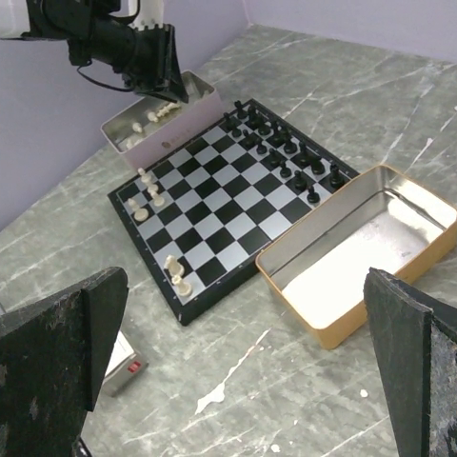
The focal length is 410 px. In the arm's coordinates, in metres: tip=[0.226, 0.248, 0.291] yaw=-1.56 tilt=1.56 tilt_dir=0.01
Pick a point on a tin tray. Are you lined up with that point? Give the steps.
Tin tray: at (385, 226)
Where the gripper would land, going straight down: (342, 446)
Error right in the image ≈ 0.077 m
Error up in the image ≈ 0.225 m
Image right, in the arm's axes = (cos(yaw), sin(yaw)) = (cos(-1.56), sin(-1.56)) = (0.011, -1.000)
Image up, in the arm's axes = (-sin(yaw), cos(yaw)) = (1.000, 0.011)
Move = error right × image right + error up × image up = 0.077 × (0.011, -1.000) + 0.225 × (1.000, 0.011) = (0.226, -0.075) m
New position = tip + move = (0.226, 0.248) + (0.226, -0.075) = (0.452, 0.173) m
Distance to move = √(0.226² + (-0.075)²) = 0.238 m
Lined up (within 0.02 m)? 0.238 ≥ 0.02, so no
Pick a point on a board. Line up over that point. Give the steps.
Board: at (233, 205)
Where the gripper would land, going straight down: (342, 446)
Error right in the image ≈ -0.105 m
Error up in the image ≈ 0.291 m
Image right, in the arm's axes = (cos(yaw), sin(yaw)) = (cos(-1.56), sin(-1.56)) = (0.011, -1.000)
Image up, in the arm's axes = (-sin(yaw), cos(yaw)) = (1.000, 0.011)
Move = error right × image right + error up × image up = -0.105 × (0.011, -1.000) + 0.291 × (1.000, 0.011) = (0.290, 0.108) m
New position = tip + move = (0.226, 0.248) + (0.290, 0.108) = (0.516, 0.356) m
Distance to move = √(0.290² + 0.108²) = 0.309 m
Lined up before moving (within 0.02 m)? 0.309 ≥ 0.02, so no
